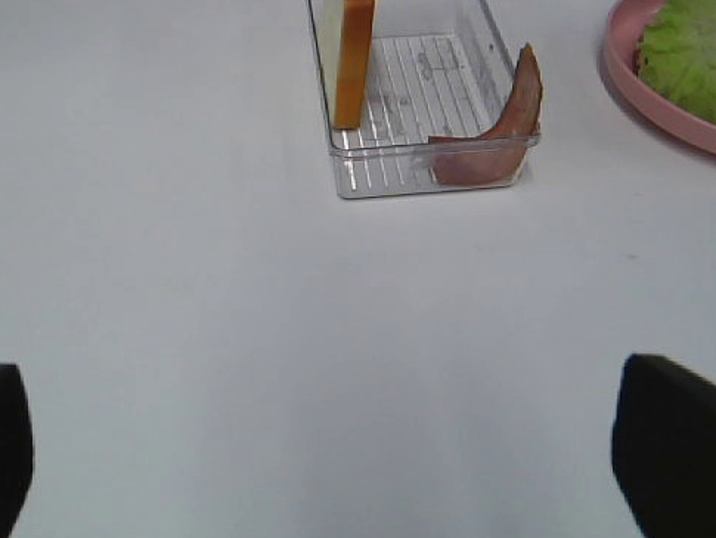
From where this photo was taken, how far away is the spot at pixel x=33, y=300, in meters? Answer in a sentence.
From the lens, the spot at pixel x=33, y=300 is about 0.427 m away.
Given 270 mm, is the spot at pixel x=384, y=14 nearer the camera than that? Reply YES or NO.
NO.
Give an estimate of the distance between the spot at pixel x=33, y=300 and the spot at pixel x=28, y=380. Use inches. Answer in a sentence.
The distance from the spot at pixel x=33, y=300 to the spot at pixel x=28, y=380 is 2.1 in.
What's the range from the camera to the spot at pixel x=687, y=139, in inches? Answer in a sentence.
The depth of the spot at pixel x=687, y=139 is 20.2 in.
